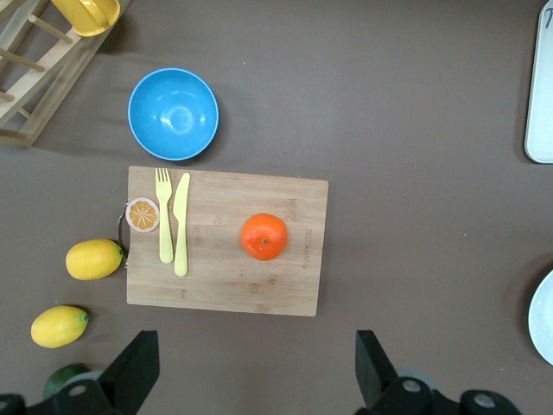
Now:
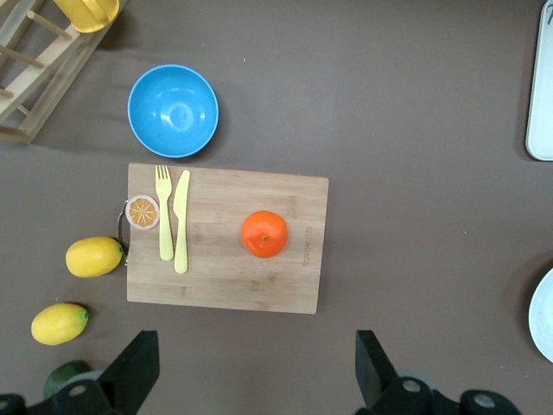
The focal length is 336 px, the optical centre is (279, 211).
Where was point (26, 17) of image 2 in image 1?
[27, 21]
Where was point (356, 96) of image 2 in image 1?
[355, 99]
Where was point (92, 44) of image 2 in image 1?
[92, 48]
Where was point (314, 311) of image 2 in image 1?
[313, 314]
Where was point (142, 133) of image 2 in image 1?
[142, 136]
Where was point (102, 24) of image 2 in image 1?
[103, 28]
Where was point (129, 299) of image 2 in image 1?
[129, 302]
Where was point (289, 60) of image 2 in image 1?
[289, 64]
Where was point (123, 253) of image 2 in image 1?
[123, 256]
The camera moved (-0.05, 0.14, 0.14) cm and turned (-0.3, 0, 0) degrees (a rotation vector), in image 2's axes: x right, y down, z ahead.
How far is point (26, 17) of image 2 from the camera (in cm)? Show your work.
In image 1: (27, 21)
Lens distortion: small
With the camera's turn undone = (27, 21) rotated by (0.3, 0, 0) degrees = (26, 19)
Parallax in y = 19 - 17 = 2 px, too small to triangulate
Depth ≈ 51.9 cm
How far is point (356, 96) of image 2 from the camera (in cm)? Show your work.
In image 1: (355, 99)
Lens distortion: small
With the camera's turn undone = (355, 99) rotated by (0.3, 0, 0) degrees = (355, 97)
Parallax in x = 355 - 356 = -1 px, too small to triangulate
Depth ≈ 54.9 cm
